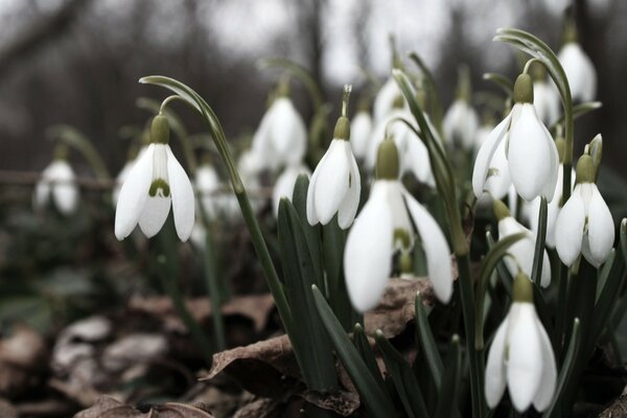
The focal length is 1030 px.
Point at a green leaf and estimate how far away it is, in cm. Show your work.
Pixel: (305, 303)
Endpoints: (282, 199), (322, 391)
Size in pixels = sqrt((322 - 282)^2 + (391 - 199)^2) = 196 px
Physical size ≈ 4.6 cm
Depth = focal length * physical size / size in pixels = 1030 * 4.6 / 196 = 24.2 cm
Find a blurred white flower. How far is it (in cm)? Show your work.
Pixel: (521, 355)
Endpoints: (520, 412), (521, 274)
Size in pixels = sqrt((521 - 520)^2 + (412 - 274)^2) = 138 px
Physical size ≈ 2.6 cm
Depth = focal length * physical size / size in pixels = 1030 * 2.6 / 138 = 19.4 cm
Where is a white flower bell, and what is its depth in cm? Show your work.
Pixel: (386, 233)
Endpoints: (371, 308), (392, 141)
Size in pixels = sqrt((392 - 371)^2 + (308 - 141)^2) = 168 px
Physical size ≈ 3.1 cm
Depth = focal length * physical size / size in pixels = 1030 * 3.1 / 168 = 19.0 cm
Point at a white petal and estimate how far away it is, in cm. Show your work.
Pixel: (369, 252)
Endpoints: (361, 311), (376, 182)
Size in pixels = sqrt((376 - 361)^2 + (311 - 182)^2) = 130 px
Physical size ≈ 2.4 cm
Depth = focal length * physical size / size in pixels = 1030 * 2.4 / 130 = 19.0 cm
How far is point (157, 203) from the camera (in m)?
0.234
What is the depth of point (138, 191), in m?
0.227
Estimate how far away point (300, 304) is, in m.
0.242
